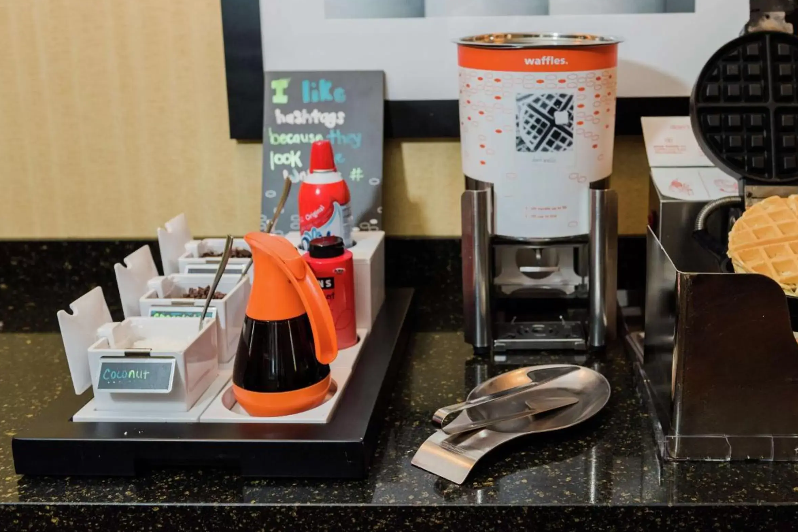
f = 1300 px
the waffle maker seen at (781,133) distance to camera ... 1.61 metres
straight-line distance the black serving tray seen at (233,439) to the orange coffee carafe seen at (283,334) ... 0.12 metres
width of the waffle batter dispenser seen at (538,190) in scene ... 0.18 metres
